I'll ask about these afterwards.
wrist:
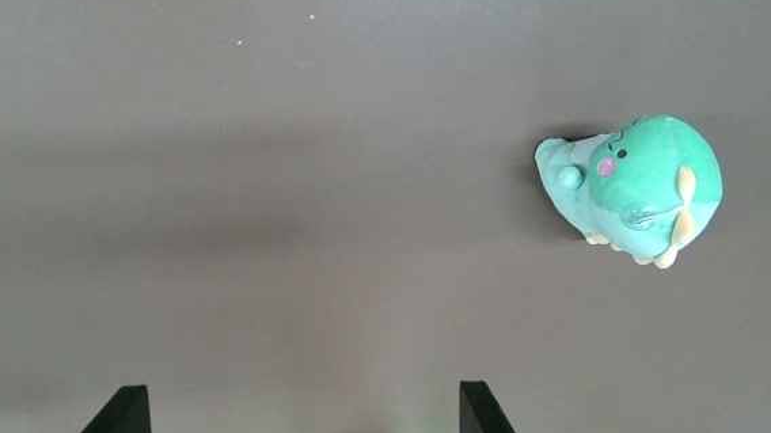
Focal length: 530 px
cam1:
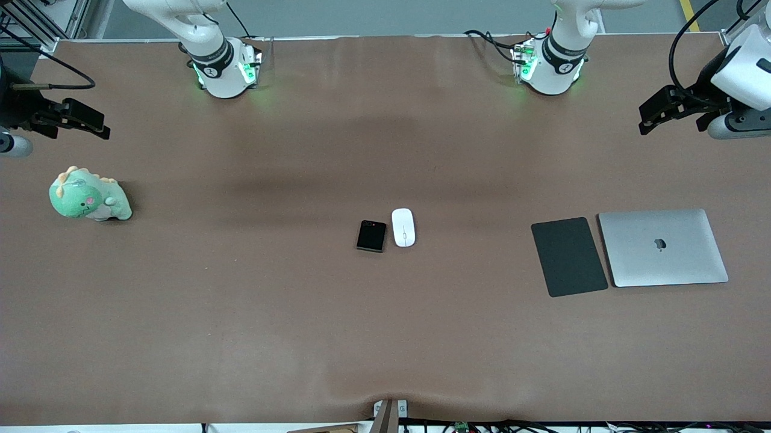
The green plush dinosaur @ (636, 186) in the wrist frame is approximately 157 mm in width.
